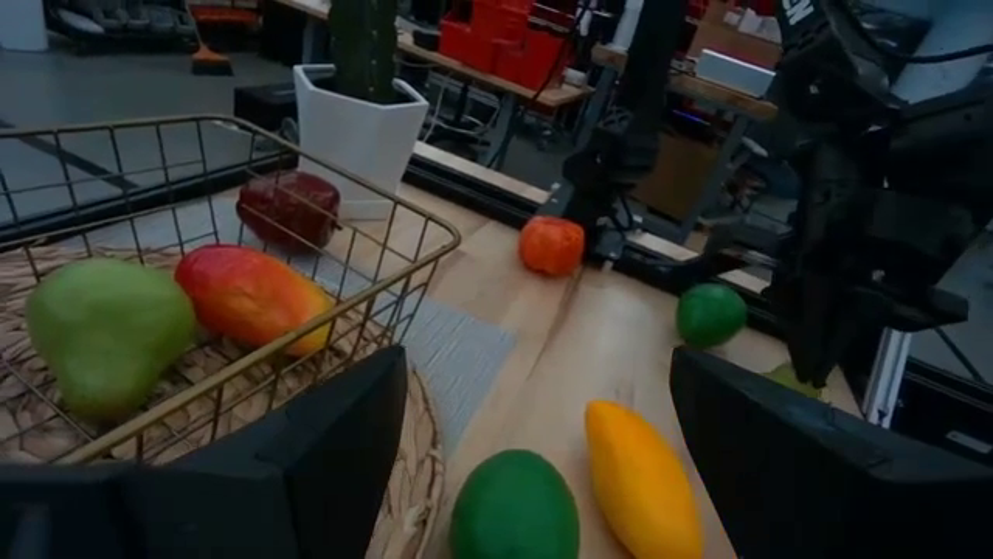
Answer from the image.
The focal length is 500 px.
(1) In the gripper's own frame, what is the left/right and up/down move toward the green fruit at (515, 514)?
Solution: 0.3 cm to the left, then 13.9 cm down.
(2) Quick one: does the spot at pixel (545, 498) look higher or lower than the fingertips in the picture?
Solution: Lower.
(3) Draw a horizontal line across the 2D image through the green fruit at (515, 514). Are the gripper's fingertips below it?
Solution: No.
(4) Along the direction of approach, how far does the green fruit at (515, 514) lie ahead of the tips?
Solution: 10.0 cm.
